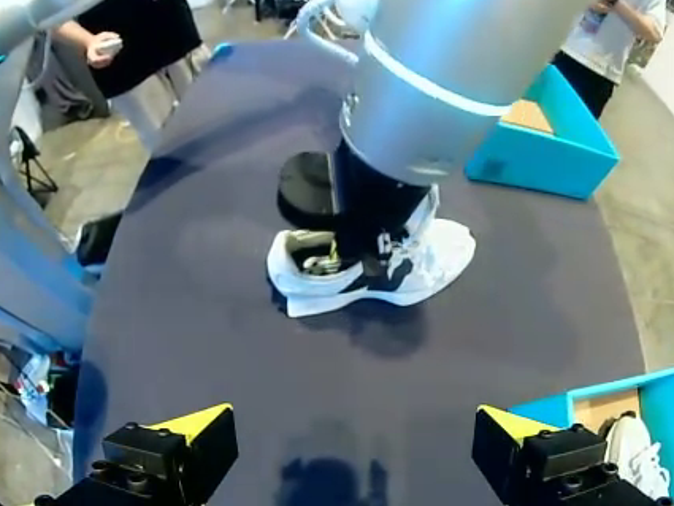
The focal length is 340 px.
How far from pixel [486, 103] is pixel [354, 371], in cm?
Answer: 35.2 cm
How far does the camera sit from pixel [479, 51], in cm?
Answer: 12.3 cm
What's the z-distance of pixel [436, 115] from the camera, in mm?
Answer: 162 mm
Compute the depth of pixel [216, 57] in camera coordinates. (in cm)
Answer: 84.4 cm
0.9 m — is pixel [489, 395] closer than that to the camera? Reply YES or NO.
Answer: YES
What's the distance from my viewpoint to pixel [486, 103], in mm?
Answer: 151 mm
